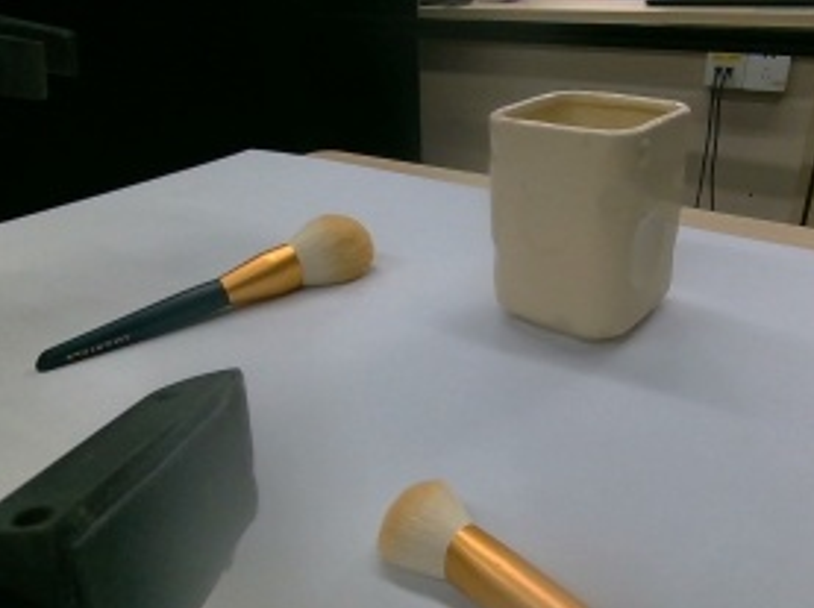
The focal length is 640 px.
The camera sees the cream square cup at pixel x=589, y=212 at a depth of 29.1cm.
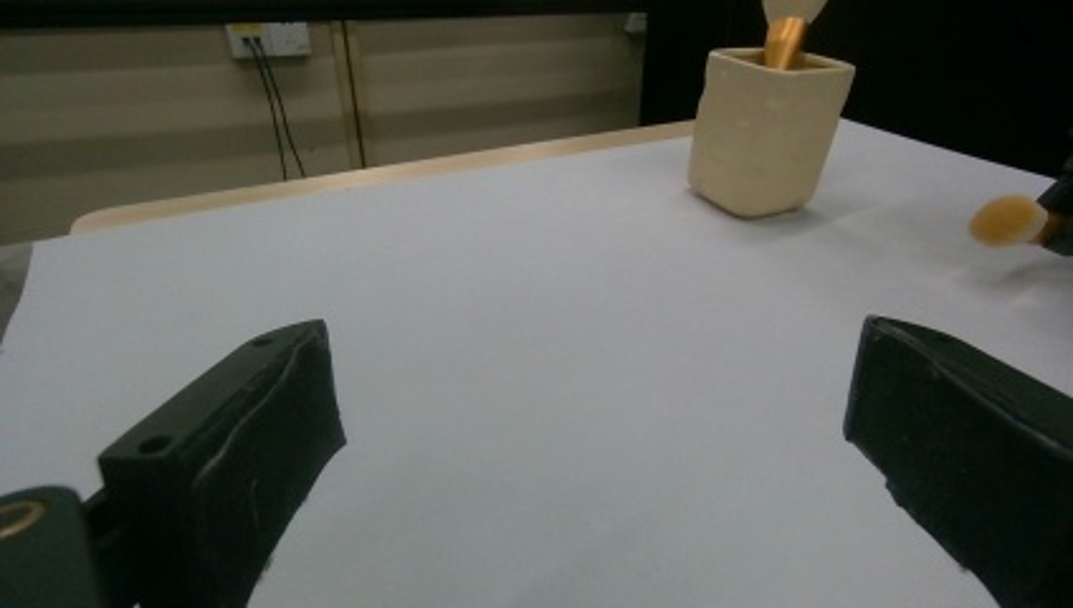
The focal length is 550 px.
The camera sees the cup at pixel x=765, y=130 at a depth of 37.8cm.
